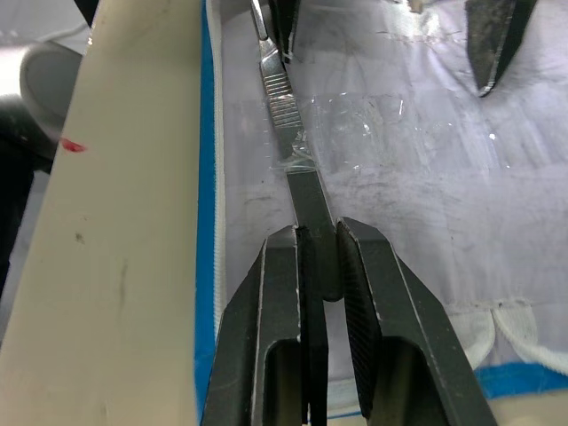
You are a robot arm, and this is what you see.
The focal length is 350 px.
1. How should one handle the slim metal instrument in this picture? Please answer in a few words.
Grip gently, avoiding the tip.
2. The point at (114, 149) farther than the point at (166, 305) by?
0.020m
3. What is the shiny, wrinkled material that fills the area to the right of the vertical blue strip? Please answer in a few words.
Clear plastic sheeting.
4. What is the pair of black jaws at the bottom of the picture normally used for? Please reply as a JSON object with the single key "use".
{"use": "gripping and holding objects"}
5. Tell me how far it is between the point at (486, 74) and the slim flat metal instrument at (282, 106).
0.082m
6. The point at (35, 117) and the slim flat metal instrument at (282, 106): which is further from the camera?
The point at (35, 117)
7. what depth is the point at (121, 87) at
0.146m
